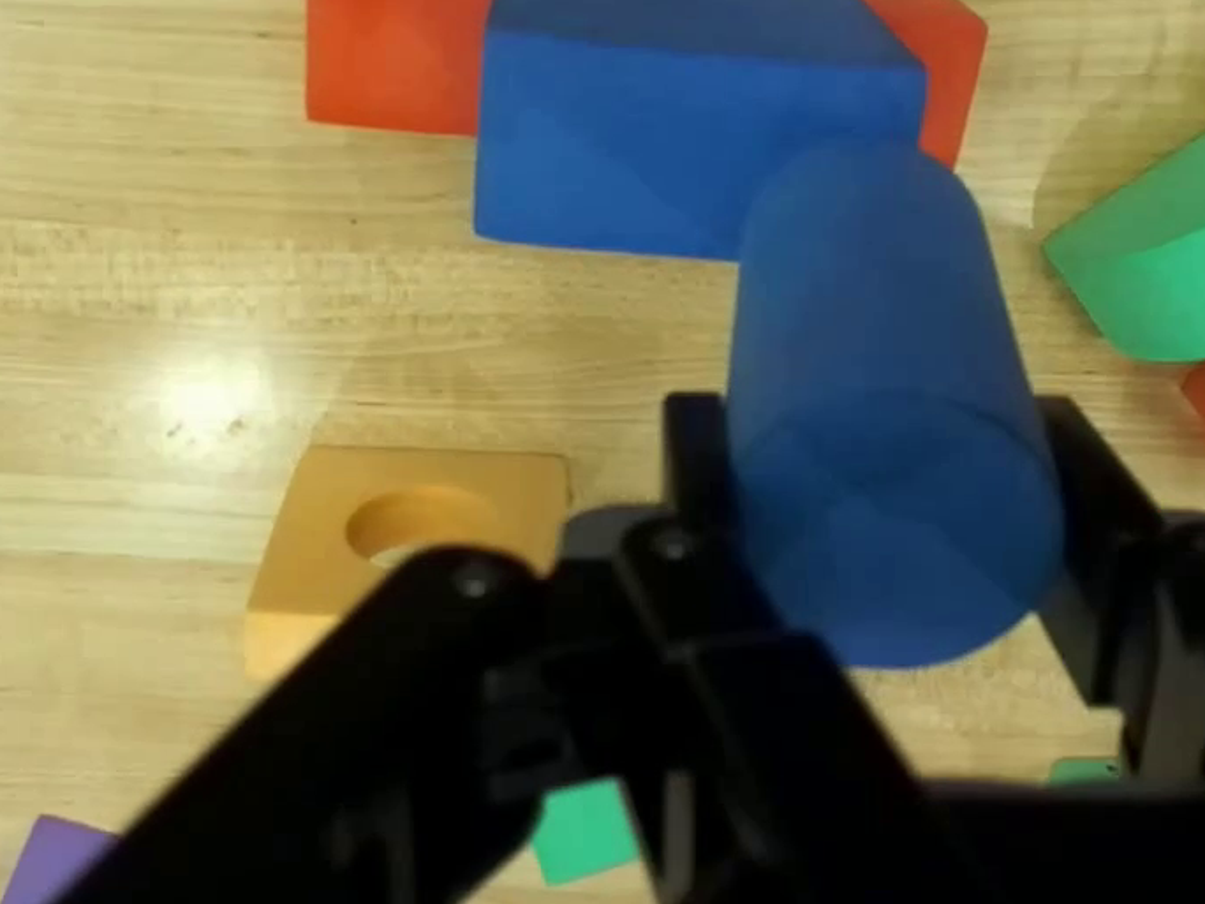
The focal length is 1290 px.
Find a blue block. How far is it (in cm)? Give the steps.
Location: (675, 73)
Edges: (481, 93), (916, 136)
Apparent span = sqrt((916 - 481)^2 + (136 - 93)^2) = 437 px
Actual span ≈ 7.2 cm
Depth = focal length * actual span / apparent span = 1290 * 7.2 / 437 = 21.3 cm
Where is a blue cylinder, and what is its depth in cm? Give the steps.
Location: (894, 466)
Edges: (730, 434), (1026, 377)
Apparent span = sqrt((1026 - 730)^2 + (434 - 377)^2) = 301 px
Actual span ≈ 3.5 cm
Depth = focal length * actual span / apparent span = 1290 * 3.5 / 301 = 15.0 cm
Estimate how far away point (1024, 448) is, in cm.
14.2
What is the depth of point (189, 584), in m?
0.388
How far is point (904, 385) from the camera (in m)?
0.142
